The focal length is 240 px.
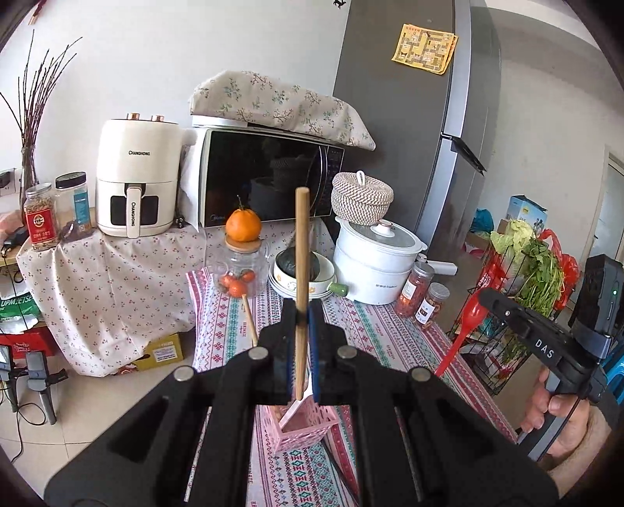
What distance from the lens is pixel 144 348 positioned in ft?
1.583

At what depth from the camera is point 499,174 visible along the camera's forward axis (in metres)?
1.991

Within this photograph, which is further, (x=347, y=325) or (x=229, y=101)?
(x=347, y=325)

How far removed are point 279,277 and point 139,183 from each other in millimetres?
399

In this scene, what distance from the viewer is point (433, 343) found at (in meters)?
0.490

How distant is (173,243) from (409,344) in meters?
0.632

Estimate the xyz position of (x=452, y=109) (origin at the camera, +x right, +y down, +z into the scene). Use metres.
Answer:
(0.486, -0.437, 0.563)

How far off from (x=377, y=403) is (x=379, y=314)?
0.568m

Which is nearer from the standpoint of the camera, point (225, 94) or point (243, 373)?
point (243, 373)

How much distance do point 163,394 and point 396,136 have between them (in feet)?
2.969

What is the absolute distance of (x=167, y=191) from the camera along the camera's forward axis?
20.57 inches

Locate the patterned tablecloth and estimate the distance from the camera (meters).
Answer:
[374, 332], 0.512 meters

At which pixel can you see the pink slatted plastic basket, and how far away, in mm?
(308, 429), 207 mm

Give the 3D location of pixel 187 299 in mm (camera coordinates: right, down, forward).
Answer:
(-344, 162, 652)

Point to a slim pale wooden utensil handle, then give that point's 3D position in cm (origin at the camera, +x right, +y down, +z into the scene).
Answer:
(301,250), at (0.0, 0.2, 12.8)

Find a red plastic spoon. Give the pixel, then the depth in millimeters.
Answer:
(466,320), 187 millimeters

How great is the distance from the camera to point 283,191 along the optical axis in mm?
670

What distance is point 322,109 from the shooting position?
58.5cm

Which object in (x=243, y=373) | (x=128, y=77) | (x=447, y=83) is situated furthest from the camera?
(x=447, y=83)

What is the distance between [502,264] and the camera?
0.478m

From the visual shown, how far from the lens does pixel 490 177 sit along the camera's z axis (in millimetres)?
2084
